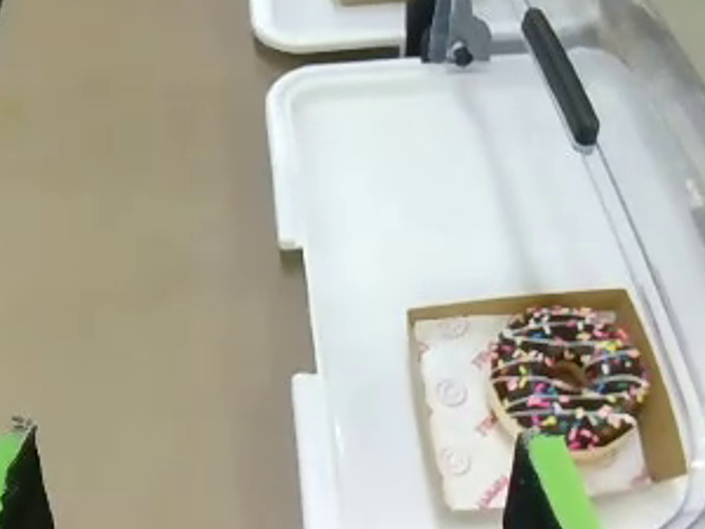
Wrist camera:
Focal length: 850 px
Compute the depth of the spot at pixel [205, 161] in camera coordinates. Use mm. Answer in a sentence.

The spot at pixel [205, 161] lies at roughly 636 millimetres from the camera.

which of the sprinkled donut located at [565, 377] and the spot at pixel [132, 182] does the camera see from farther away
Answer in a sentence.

Of the sprinkled donut located at [565, 377] and the spot at pixel [132, 182], the one sitting further away is the spot at pixel [132, 182].

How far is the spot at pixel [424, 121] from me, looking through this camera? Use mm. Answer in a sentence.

The depth at the spot at pixel [424, 121] is 656 millimetres.

